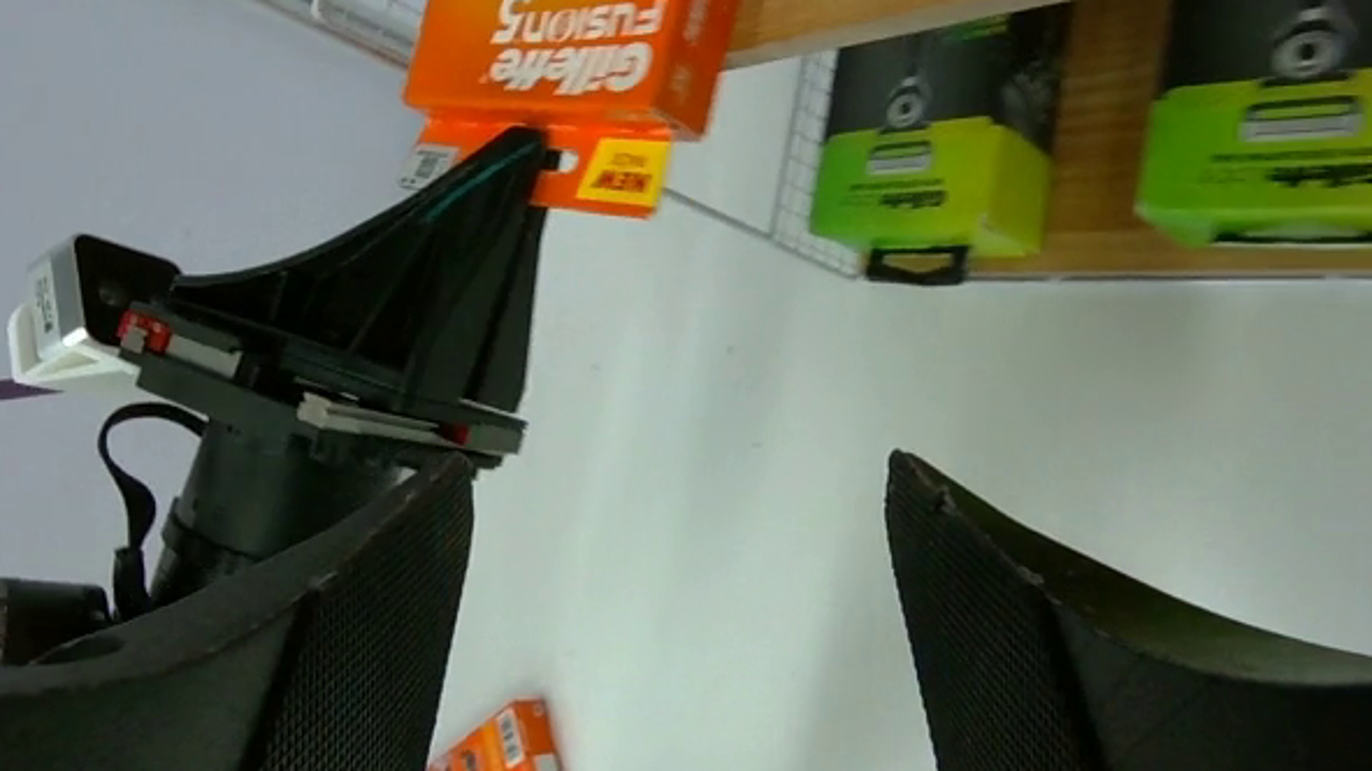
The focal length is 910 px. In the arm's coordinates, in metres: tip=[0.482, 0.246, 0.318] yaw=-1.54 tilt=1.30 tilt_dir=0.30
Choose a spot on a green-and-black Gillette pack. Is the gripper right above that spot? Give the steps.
Green-and-black Gillette pack: pixel (927, 161)
Where the gripper would land: (1198, 576)
Offset right in the image ≈ -0.063 m
Offset up in the image ≈ 0.184 m
Image right, in the arm's axes = (cos(yaw), sin(yaw)) = (cos(-1.54), sin(-1.54)) = (0.031, -1.000)
Image up, in the arm's axes = (-sin(yaw), cos(yaw)) = (1.000, 0.031)
Move = offset right × image right + offset up × image up = -0.063 × (0.031, -1.000) + 0.184 × (1.000, 0.031) = (0.182, 0.069) m
Goal = tip + move = (0.482, 0.246) + (0.182, 0.069) = (0.664, 0.315) m
Distance to move = √(0.182² + 0.069²) = 0.195 m
Lined up (within 0.02 m)? 0.195 ≥ 0.02, so no
